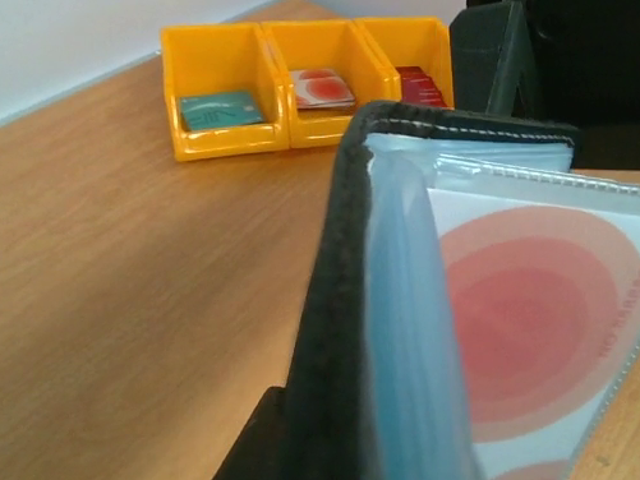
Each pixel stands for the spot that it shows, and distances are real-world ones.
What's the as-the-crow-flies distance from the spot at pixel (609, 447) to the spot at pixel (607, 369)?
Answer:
34.8 cm
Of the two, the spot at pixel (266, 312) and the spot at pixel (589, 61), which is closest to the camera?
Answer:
The spot at pixel (589, 61)
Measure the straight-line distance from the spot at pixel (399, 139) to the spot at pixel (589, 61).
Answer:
9.8 cm
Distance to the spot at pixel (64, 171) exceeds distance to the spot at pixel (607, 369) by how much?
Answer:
41.1 cm
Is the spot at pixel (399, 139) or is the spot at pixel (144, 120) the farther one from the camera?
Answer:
The spot at pixel (144, 120)
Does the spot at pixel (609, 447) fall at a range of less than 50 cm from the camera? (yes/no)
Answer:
Yes
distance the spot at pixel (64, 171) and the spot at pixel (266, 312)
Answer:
27.3 cm
